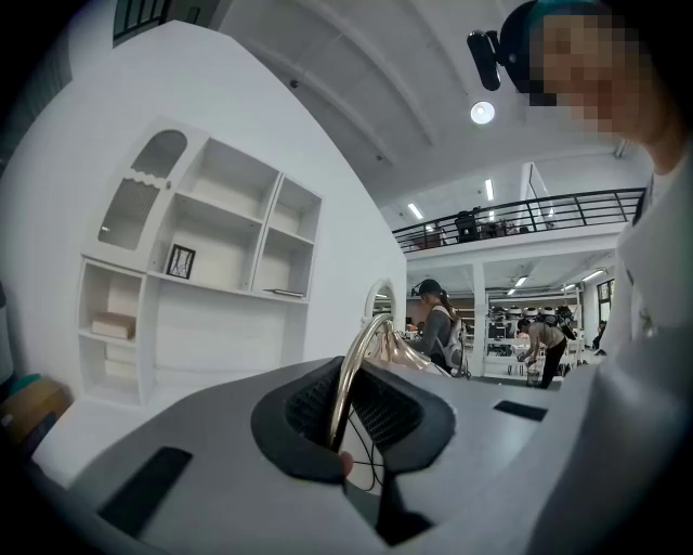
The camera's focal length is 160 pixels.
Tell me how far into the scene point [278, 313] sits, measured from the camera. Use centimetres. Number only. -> 96.1
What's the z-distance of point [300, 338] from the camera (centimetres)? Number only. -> 83.1
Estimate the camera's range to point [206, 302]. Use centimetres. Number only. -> 67.3
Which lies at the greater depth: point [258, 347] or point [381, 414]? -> point [258, 347]
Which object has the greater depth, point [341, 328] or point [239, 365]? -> point [341, 328]
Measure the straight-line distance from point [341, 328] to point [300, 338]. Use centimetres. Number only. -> 54.7
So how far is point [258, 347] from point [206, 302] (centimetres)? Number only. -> 38.1
